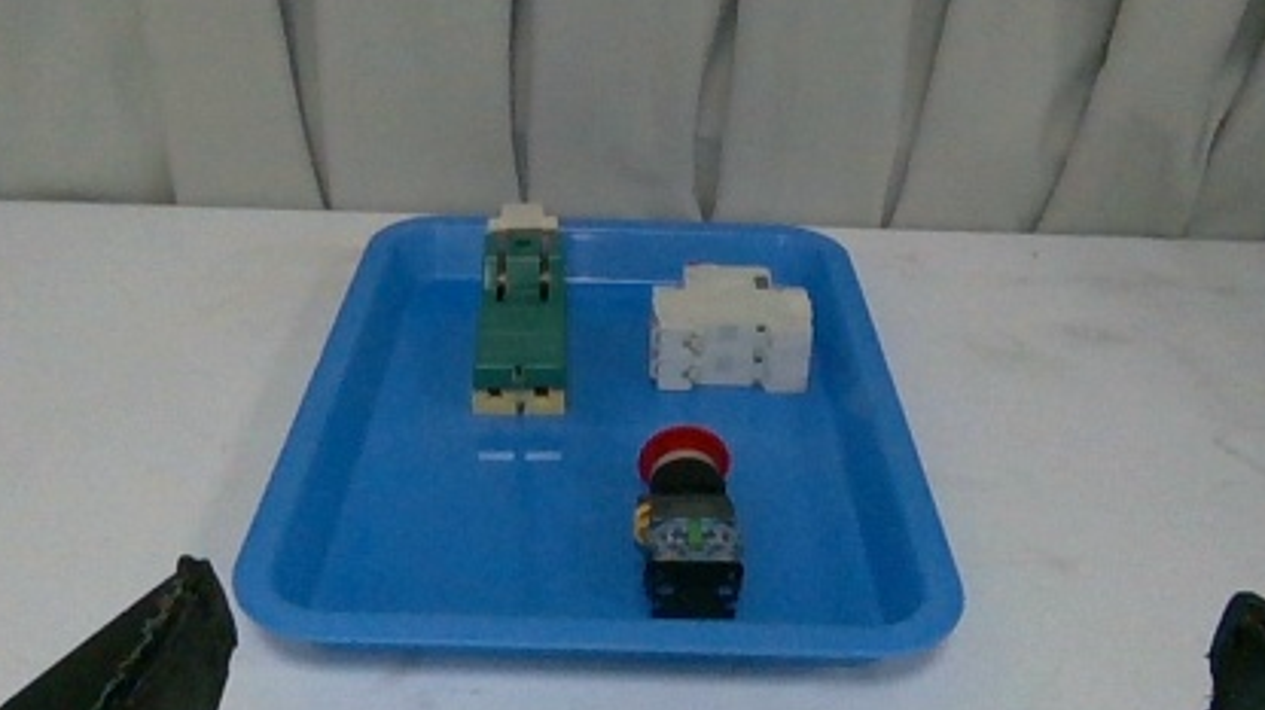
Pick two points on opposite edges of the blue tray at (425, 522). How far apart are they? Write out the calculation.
Actual span ≈ 25.9 cm
Opposite edges: (292, 429), (914, 448)
Span in the image = sqrt((914 - 292)^2 + (448 - 429)^2) = 622 px
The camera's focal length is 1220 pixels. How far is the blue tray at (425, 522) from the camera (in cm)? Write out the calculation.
Distance = focal length * actual span / span in the image = 1220 * 25.9 / 622 = 50.8 cm
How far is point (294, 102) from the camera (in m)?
0.714
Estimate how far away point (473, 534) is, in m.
0.502
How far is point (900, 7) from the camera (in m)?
0.666
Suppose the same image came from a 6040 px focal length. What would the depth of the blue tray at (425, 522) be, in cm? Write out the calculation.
Distance = focal length * actual span / span in the image = 6040 * 25.9 / 622 = 251.5 cm
